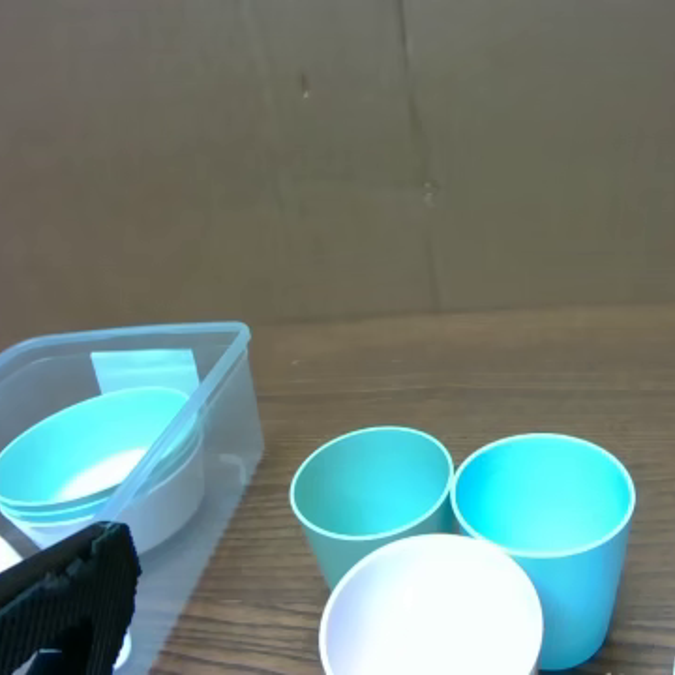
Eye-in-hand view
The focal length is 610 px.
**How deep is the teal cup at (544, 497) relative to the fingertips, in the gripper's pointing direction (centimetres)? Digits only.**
16.3

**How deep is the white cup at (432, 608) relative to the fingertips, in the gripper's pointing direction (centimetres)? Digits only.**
8.3

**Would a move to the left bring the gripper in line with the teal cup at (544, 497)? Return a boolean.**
False

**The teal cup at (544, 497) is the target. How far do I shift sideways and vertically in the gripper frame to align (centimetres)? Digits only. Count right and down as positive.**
(6.1, 12.2)

